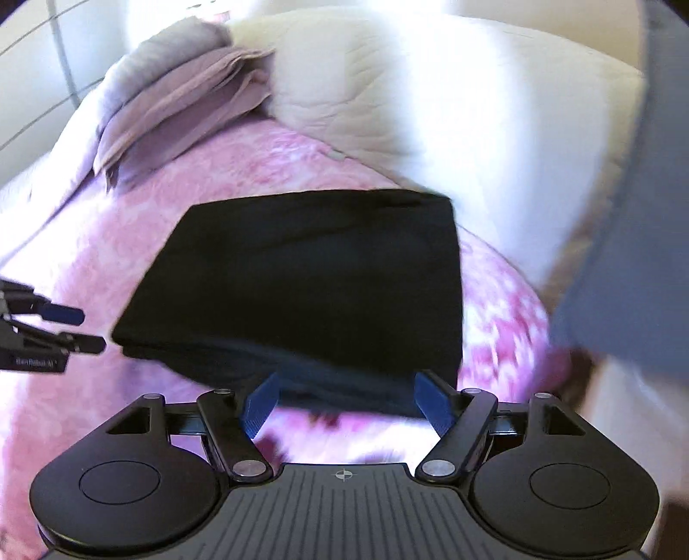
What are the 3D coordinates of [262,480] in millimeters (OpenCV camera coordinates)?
(-14, 36, 54)

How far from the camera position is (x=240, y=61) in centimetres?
56.7

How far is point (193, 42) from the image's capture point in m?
0.53

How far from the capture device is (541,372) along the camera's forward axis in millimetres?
257

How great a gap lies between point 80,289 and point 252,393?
0.47 m

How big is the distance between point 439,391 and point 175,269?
32.0 centimetres

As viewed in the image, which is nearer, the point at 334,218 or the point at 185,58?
the point at 334,218

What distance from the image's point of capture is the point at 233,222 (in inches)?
14.26

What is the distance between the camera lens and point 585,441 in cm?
5.3

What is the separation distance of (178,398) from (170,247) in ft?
0.64

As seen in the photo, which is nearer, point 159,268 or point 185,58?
point 159,268

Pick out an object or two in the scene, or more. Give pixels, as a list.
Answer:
- cream quilt (429, 99)

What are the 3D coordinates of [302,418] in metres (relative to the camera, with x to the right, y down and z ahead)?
(-0.026, 0.097, 0.240)

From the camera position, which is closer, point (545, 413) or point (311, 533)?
point (311, 533)

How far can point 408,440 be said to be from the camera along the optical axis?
8.70 inches

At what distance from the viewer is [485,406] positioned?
79 mm

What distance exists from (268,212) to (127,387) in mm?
254

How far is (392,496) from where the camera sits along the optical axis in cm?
4.8
